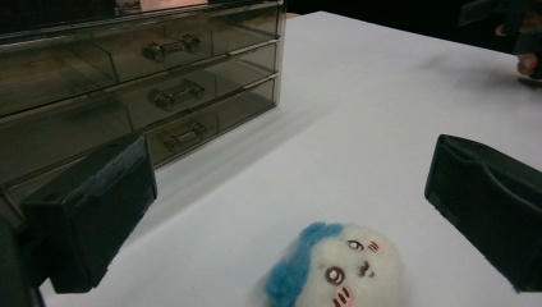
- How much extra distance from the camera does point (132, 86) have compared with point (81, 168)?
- 0.102 metres
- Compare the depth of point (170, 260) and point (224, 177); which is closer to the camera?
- point (170, 260)
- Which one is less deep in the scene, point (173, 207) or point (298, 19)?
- point (173, 207)
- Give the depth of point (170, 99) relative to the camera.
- 0.189 metres
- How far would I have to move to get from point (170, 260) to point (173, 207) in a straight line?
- 0.039 metres
